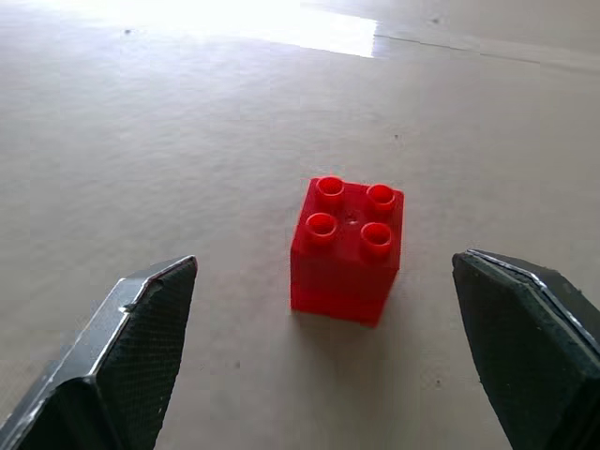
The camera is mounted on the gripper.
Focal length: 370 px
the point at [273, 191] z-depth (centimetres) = 17
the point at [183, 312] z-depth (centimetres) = 9
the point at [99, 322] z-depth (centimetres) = 6
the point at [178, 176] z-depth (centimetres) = 17
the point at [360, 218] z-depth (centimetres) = 12
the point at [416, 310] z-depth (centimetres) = 13
